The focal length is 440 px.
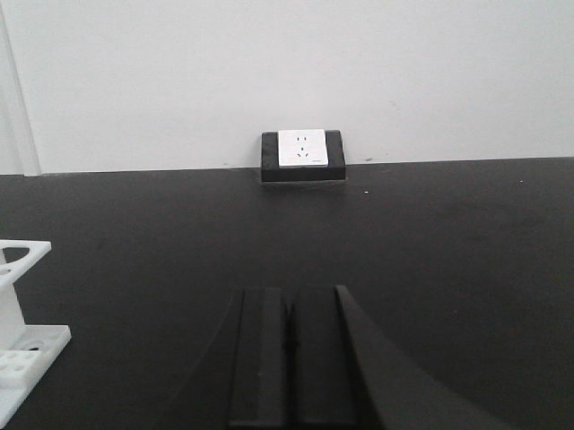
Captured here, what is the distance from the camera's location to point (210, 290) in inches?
17.28

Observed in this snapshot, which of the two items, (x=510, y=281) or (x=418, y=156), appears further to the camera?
(x=418, y=156)

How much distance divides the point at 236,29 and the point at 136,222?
1.228ft

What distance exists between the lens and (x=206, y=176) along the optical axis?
28.78 inches

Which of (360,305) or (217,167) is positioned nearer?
(360,305)

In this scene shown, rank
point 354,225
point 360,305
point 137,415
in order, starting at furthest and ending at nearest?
point 354,225
point 360,305
point 137,415

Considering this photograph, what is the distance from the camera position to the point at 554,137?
0.84m

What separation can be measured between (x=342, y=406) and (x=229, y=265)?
413 millimetres

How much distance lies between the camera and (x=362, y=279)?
44.4 cm

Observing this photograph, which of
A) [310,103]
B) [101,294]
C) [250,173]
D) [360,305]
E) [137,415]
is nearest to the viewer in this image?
[137,415]

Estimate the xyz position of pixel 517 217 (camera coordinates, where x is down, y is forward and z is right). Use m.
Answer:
(0.023, 0.557, 0.286)

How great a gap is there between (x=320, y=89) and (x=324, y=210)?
288 mm

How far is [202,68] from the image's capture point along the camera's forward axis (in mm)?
777

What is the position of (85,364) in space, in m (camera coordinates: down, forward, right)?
(0.131, 0.353, -0.159)

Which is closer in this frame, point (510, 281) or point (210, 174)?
point (510, 281)

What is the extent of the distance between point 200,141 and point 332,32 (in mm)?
307

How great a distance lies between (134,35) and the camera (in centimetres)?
75.4

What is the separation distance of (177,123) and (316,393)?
78.8cm

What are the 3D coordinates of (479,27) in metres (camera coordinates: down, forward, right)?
(-0.290, 0.753, 0.323)

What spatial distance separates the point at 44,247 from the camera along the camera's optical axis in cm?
36.9

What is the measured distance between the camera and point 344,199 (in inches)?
24.87

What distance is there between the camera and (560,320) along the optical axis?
1.240 feet

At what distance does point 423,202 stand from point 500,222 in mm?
102
